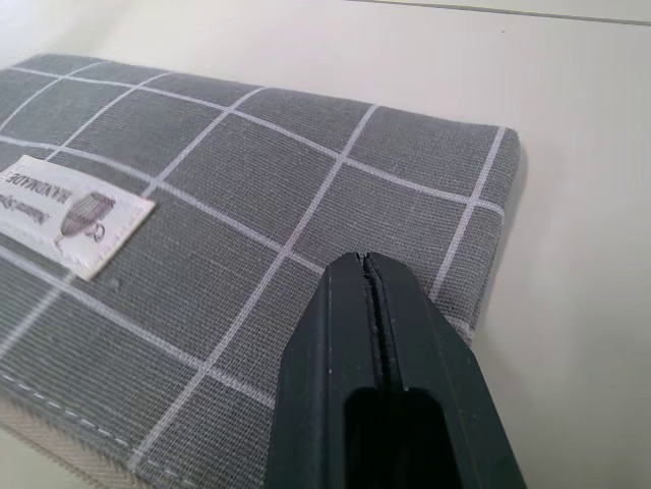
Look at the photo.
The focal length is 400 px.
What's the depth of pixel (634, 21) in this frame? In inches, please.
6.4in

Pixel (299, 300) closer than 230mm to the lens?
yes

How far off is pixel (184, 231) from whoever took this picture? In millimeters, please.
106mm

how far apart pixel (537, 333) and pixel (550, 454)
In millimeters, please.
26mm

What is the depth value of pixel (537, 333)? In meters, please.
0.094m

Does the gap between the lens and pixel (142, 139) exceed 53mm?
yes

